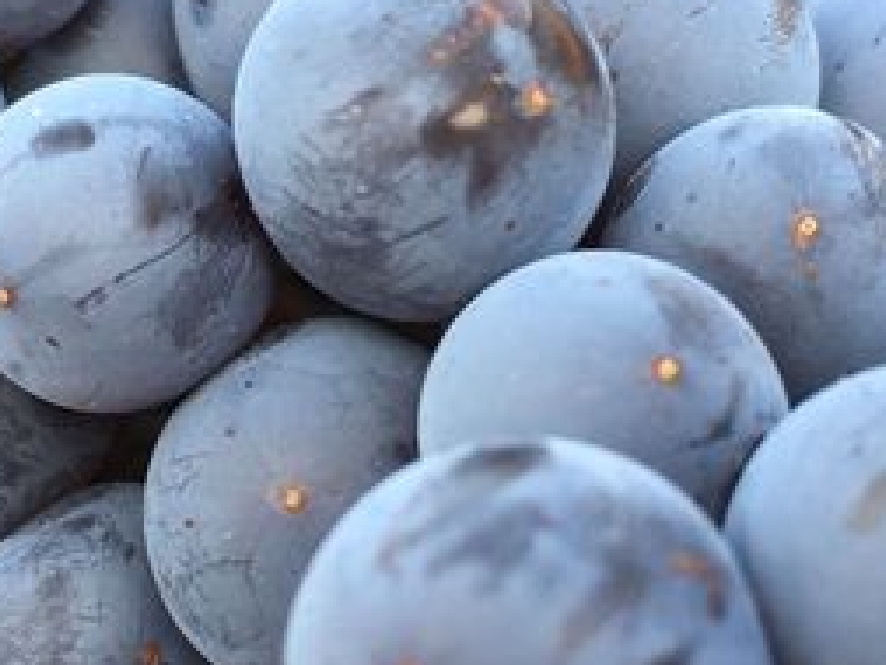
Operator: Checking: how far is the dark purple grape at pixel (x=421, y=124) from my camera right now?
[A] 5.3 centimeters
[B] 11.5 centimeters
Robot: B
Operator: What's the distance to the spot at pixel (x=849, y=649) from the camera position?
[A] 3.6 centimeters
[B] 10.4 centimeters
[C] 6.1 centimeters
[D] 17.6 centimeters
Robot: B
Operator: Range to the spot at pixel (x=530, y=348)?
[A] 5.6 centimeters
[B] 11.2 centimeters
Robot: B
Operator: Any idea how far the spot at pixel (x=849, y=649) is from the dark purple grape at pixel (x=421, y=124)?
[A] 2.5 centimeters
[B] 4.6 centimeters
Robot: A
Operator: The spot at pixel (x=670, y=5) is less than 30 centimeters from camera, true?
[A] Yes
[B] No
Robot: A
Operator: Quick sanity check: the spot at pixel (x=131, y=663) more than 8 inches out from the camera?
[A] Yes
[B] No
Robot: B
